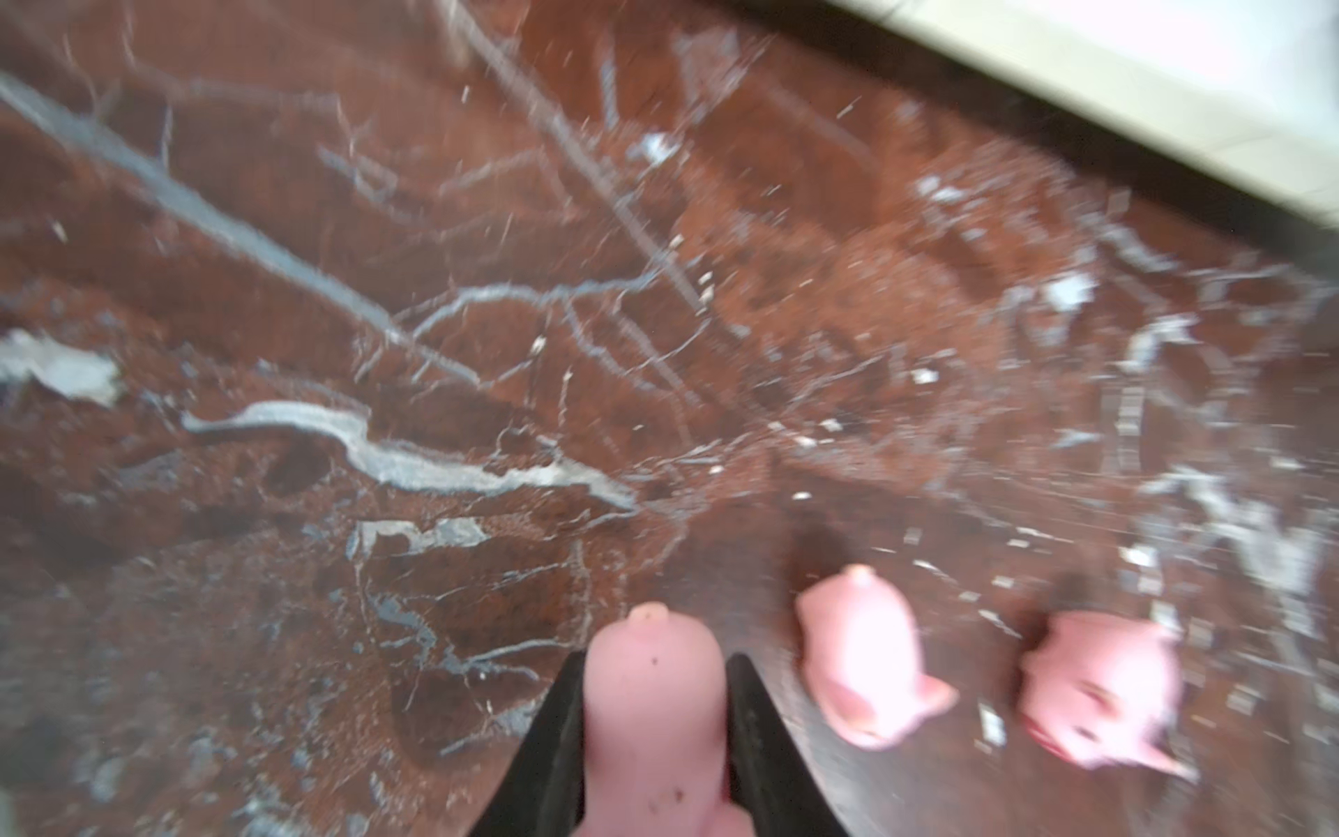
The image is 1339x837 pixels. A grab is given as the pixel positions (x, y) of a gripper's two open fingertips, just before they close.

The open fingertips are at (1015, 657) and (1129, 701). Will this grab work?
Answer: Yes

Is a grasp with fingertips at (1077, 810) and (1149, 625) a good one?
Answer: No

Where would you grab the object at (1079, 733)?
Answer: [[996, 727], [1129, 595]]

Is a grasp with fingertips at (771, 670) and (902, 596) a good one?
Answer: Yes

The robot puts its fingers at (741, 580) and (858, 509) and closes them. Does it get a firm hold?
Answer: No

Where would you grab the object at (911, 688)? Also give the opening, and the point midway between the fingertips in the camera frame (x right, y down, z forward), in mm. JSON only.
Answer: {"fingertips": [[768, 679], [911, 603]], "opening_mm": 53, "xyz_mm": [55, 65, 147]}

